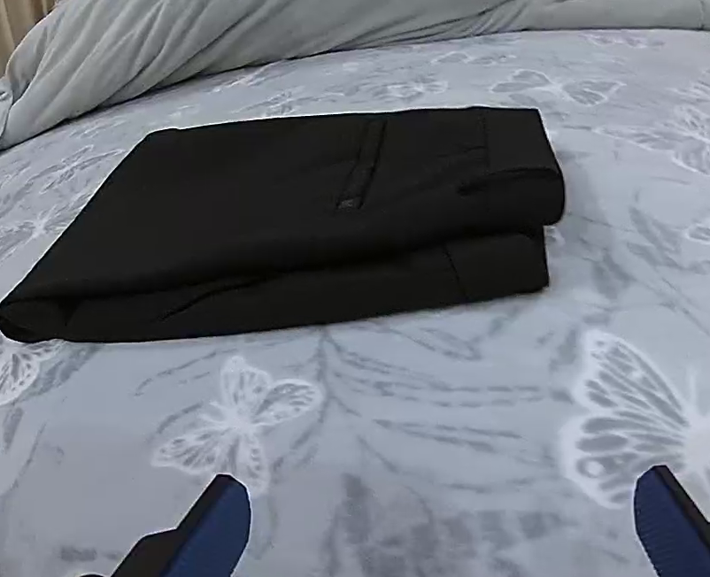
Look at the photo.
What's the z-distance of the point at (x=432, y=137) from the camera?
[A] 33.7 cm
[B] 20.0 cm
[A] 33.7 cm
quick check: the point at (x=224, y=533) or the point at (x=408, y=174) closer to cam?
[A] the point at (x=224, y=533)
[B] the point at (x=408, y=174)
[A] the point at (x=224, y=533)
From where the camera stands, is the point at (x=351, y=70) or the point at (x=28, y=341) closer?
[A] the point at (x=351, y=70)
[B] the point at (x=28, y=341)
[B] the point at (x=28, y=341)
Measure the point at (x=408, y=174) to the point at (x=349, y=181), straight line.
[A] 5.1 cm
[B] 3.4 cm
[B] 3.4 cm
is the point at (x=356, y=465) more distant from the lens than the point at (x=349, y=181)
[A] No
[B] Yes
[A] No
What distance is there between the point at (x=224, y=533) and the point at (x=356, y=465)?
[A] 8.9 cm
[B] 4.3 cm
[A] 8.9 cm
